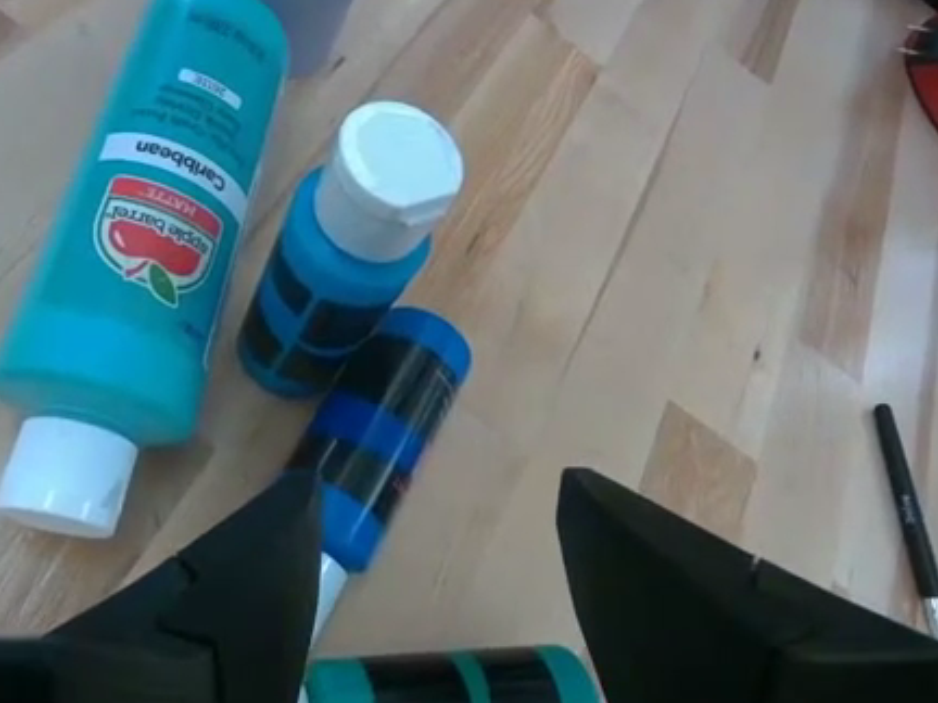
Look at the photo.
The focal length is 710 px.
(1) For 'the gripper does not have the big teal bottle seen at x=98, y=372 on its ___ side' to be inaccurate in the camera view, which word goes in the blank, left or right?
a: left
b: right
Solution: a: left
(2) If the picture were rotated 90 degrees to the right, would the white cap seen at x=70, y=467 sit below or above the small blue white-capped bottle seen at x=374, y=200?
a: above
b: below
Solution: a: above
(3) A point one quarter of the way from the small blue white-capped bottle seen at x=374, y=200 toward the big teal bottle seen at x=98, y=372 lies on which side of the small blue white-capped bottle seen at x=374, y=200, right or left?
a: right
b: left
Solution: b: left
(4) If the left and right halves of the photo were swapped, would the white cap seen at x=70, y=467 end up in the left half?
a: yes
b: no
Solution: b: no
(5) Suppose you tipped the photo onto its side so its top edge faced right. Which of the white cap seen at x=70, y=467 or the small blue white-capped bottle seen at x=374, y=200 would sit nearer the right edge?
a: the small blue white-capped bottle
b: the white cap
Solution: a: the small blue white-capped bottle
